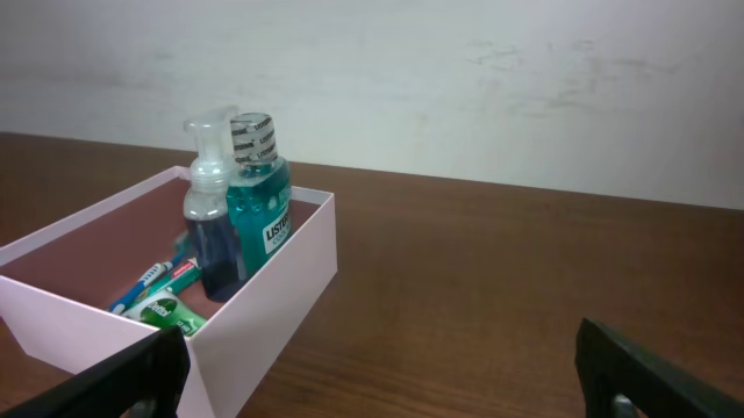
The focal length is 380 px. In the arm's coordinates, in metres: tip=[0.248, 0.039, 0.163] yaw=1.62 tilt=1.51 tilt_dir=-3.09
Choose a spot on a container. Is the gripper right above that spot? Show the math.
Container: pixel (280, 279)
Where the gripper would land: below the picture
Offset right in the picture: about -0.066 m
Offset up in the picture: about 0.159 m
Picture right, in the arm's axes = (cos(yaw), sin(yaw)) = (cos(1.62), sin(1.62)) = (-0.049, 0.999)
Picture up, in the arm's axes = (-sin(yaw), cos(yaw)) = (-0.999, -0.049)
Move = offset right * picture right + offset up * picture up = -0.066 * (-0.049, 0.999) + 0.159 * (-0.999, -0.049) = (-0.156, -0.074) m
New position = tip + move = (0.248, 0.039) + (-0.156, -0.074) = (0.092, -0.035) m
Distance to move = sqrt((-0.156)^2 + (-0.074)^2) = 0.173 m
Lined up (within 0.02 m)? 0.173 >= 0.02, so no
